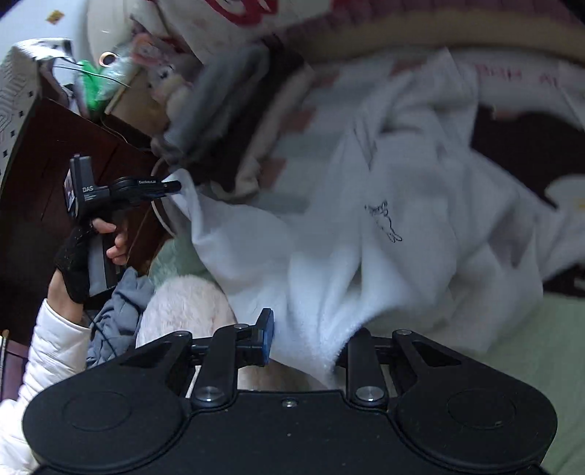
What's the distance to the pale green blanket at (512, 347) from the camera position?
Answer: Approximately 14.9 centimeters.
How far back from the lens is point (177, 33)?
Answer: Approximately 54.7 centimeters.
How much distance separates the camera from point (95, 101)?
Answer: Approximately 67.2 centimeters.
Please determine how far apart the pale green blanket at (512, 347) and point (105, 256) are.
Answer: Approximately 43.0 centimeters.
